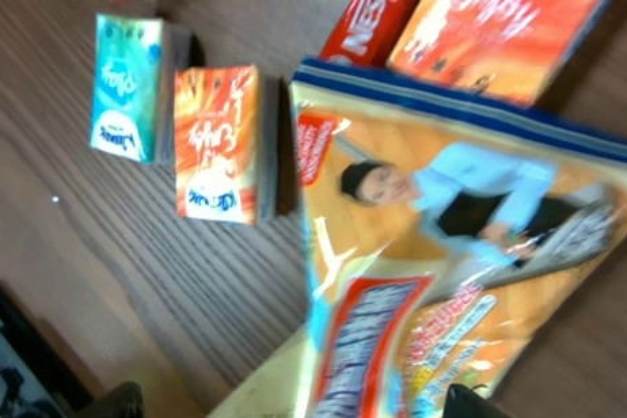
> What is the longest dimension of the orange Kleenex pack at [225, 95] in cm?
7.1 cm
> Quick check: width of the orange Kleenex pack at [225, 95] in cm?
5.1 cm
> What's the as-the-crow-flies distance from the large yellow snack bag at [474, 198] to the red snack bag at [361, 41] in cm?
8.1 cm
